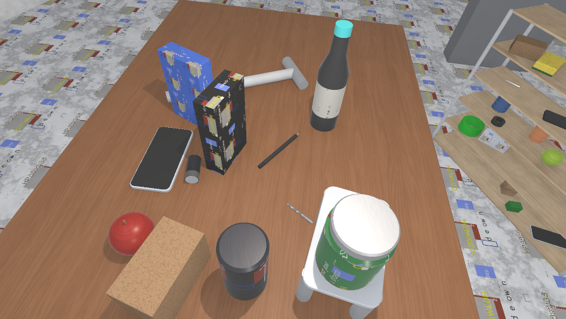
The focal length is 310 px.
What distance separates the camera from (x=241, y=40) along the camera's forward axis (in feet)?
2.986

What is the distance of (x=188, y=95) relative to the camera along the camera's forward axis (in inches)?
24.33

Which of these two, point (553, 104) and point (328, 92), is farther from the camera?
point (553, 104)

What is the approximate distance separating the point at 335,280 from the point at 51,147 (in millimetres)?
1689

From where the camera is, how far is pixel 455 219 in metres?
1.411

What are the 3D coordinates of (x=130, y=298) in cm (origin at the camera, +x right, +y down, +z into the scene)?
(-18.4, 16.7, 37.3)

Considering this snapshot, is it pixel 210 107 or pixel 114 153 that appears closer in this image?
pixel 210 107

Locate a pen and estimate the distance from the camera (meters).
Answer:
(278,150), 0.634 meters

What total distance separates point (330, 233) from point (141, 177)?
1.291 feet

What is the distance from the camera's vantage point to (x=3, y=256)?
18.71 inches

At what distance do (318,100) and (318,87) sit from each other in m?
0.031

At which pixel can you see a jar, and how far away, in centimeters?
(357, 241), 31.8 centimeters

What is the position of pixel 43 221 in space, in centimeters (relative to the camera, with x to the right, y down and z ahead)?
(-39.8, 10.3, 51.4)

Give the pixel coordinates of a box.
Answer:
[222,120]

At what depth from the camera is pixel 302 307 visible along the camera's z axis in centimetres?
45.5

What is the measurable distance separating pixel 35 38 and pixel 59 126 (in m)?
0.975

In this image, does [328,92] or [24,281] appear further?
[328,92]

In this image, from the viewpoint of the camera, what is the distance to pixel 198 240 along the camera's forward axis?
16.72 inches

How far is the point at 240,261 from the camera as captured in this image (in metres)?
0.369

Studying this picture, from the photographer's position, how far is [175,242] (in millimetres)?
421
